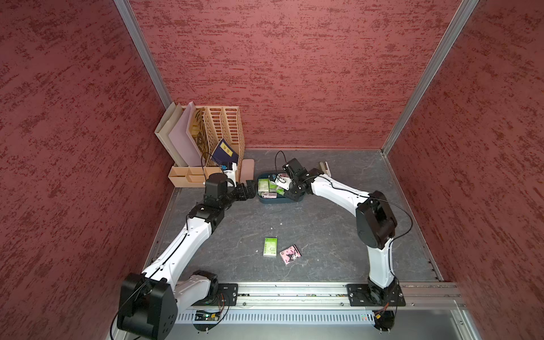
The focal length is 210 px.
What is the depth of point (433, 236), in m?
0.888
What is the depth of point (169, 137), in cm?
87.3
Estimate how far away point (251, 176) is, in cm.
108.3
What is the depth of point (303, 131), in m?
1.175
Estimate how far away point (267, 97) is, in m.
1.007
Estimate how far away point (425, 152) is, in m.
0.949
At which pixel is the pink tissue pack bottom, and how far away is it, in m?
(292, 252), 0.827 m
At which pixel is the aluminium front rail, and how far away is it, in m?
(432, 294), 0.775 m
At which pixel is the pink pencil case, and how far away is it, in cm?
(247, 172), 109.7 cm
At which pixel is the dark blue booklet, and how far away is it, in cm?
(223, 154), 106.8 cm
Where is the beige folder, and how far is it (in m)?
(166, 125), 0.904 m
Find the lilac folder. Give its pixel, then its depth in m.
(179, 135), 0.920 m
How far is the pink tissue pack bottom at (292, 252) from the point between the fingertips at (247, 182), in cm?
33.8
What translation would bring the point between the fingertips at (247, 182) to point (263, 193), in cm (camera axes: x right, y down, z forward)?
5.4, 6.3, 14.7
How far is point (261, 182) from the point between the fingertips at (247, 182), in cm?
17.7
